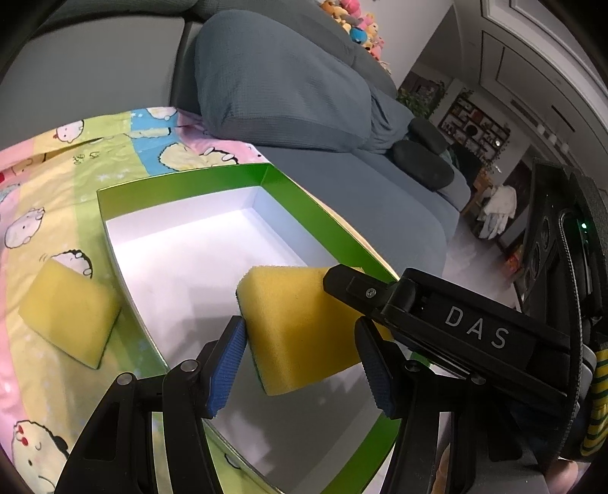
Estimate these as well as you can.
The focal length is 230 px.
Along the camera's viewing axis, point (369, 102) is 0.712 m out.
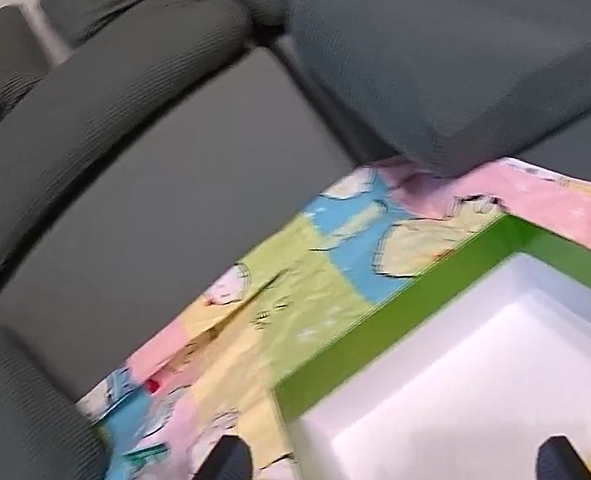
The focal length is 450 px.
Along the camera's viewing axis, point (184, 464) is 0.422 m out.
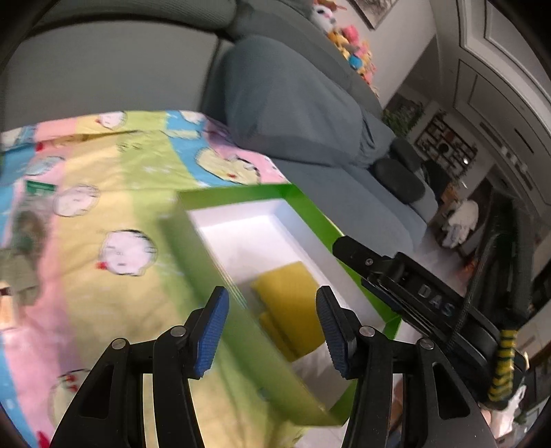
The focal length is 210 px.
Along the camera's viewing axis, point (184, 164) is 0.370 m out.
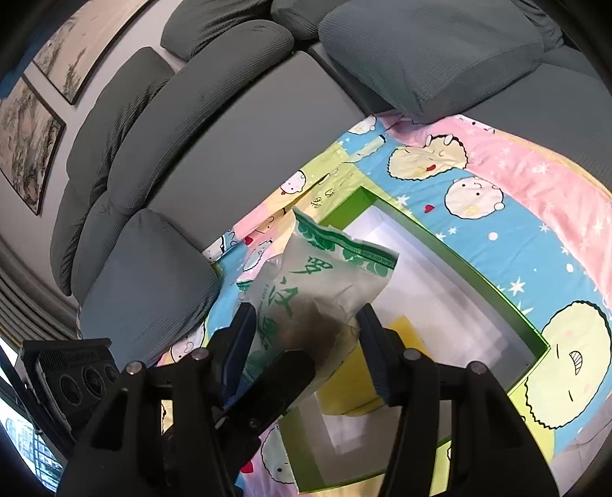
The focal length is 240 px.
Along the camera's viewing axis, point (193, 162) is 0.553 m out.
